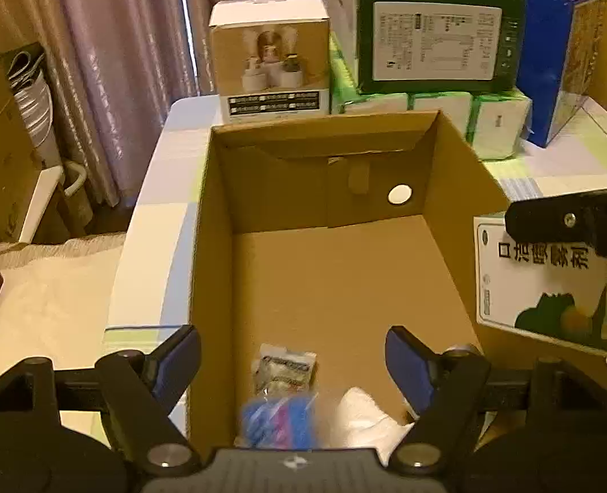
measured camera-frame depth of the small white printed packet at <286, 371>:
0.310 metres
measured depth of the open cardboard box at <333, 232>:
0.452 metres
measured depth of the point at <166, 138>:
0.605 metres
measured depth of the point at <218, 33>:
0.430 metres
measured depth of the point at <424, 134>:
0.385 metres
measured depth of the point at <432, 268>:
0.411 metres
